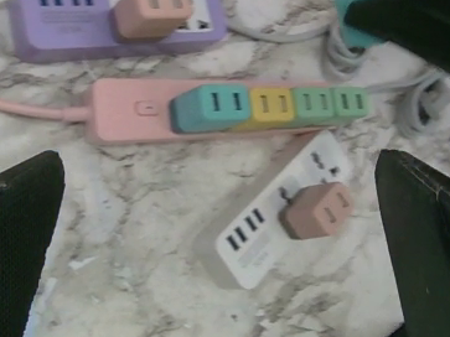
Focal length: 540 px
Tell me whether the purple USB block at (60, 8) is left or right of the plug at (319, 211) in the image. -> Left.
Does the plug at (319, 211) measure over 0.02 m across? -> Yes.
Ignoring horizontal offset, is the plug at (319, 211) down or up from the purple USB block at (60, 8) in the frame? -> Down.
